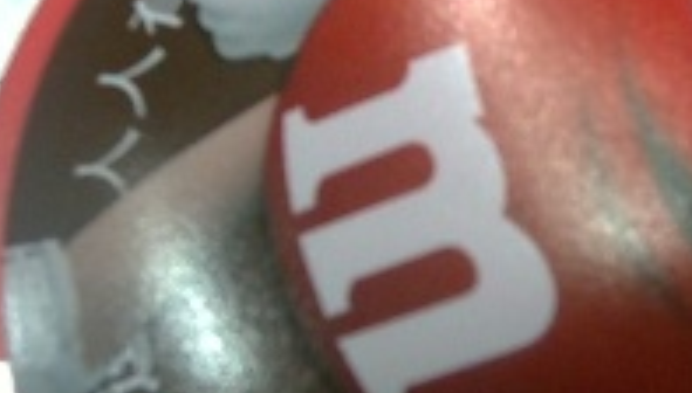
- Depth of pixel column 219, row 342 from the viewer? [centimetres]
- The distance from the camera to pixel column 219, row 342 is 3.6 cm.
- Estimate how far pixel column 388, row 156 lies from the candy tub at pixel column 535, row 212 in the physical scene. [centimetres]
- The segment joining the candy tub at pixel column 535, row 212 and pixel column 388, row 156 has a length of 0.8 cm.
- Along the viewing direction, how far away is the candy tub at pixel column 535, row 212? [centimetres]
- Looking through the camera, the candy tub at pixel column 535, row 212 is about 3.5 cm away.
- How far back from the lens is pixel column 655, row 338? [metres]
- Pixel column 655, row 338 is at a depth of 0.033 m.
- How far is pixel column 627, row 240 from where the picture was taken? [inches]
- The range from the camera to pixel column 627, row 240 is 1.3 in.
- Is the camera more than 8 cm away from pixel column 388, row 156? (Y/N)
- N
